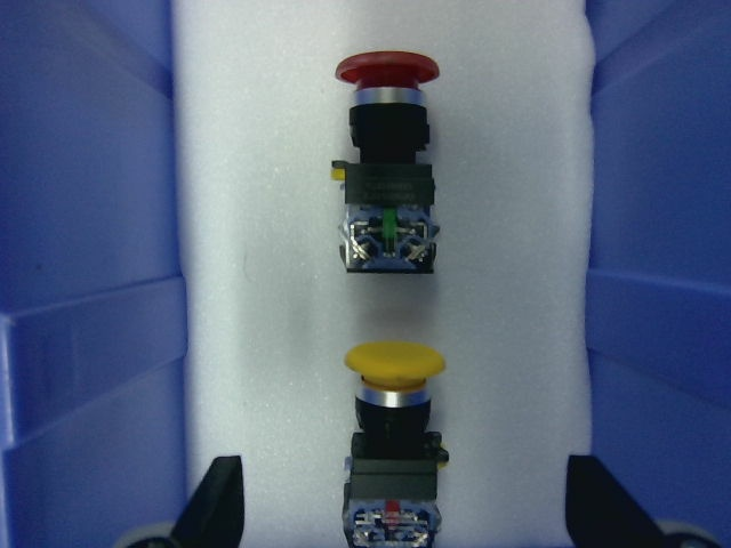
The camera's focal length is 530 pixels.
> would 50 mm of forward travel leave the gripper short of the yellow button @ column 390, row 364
No.
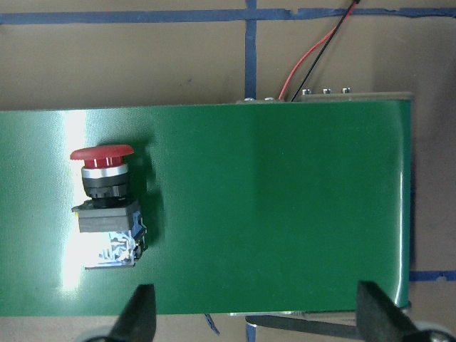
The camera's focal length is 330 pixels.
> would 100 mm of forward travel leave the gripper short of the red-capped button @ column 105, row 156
No.
